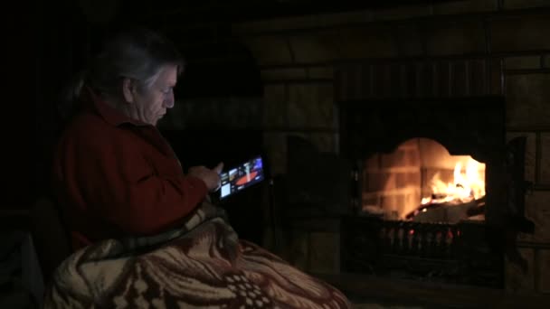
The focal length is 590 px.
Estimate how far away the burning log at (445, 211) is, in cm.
257.8
